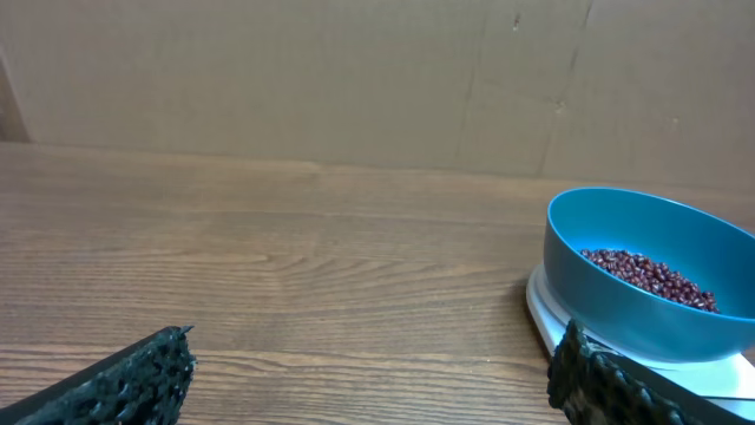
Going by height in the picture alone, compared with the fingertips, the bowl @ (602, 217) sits higher.
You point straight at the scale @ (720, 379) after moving 24.7 cm right and 15.6 cm down.
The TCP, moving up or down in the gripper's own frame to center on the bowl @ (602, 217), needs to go 9.3 cm down.
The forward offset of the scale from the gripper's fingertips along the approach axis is 12.4 cm.
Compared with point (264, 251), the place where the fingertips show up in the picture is lower.
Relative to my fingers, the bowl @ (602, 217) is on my right.
